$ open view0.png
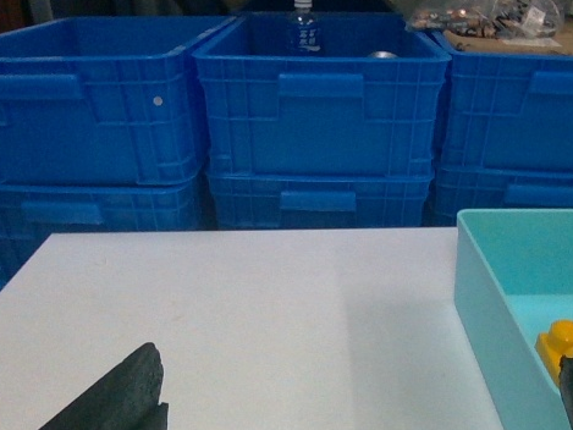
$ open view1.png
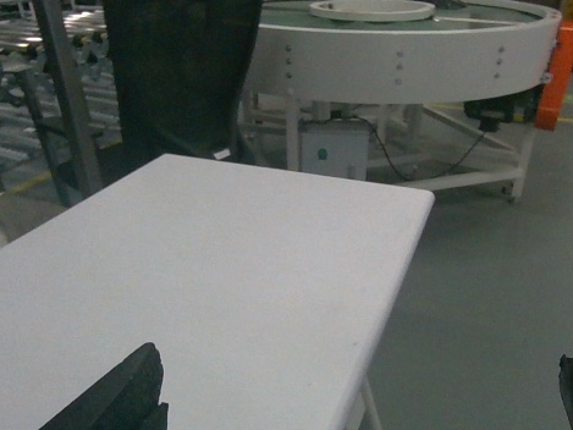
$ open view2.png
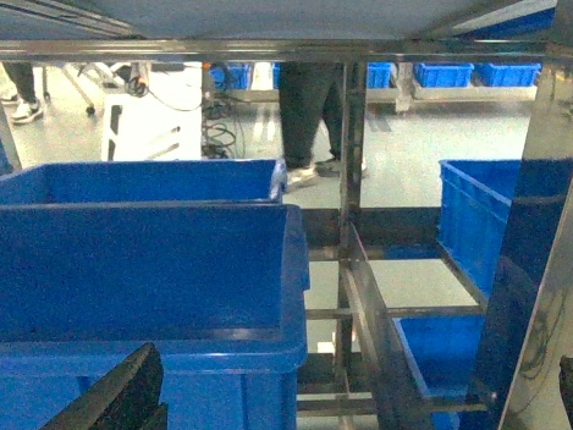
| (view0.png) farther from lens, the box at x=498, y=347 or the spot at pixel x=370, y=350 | the spot at pixel x=370, y=350 |
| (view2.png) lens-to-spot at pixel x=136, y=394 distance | 3.4 in |
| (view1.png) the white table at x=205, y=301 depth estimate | 21.0 in |
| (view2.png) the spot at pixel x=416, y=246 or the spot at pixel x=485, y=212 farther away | the spot at pixel x=416, y=246 |
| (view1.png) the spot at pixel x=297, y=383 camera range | 16.5 in |
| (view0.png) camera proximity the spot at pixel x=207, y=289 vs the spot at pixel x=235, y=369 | the spot at pixel x=235, y=369 |
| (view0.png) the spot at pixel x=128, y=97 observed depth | 23.2 in |
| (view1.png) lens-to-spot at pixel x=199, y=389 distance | 16.6 in |
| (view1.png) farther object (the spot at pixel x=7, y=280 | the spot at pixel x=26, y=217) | the spot at pixel x=26, y=217 |
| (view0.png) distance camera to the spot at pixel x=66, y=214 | 25.7 in |
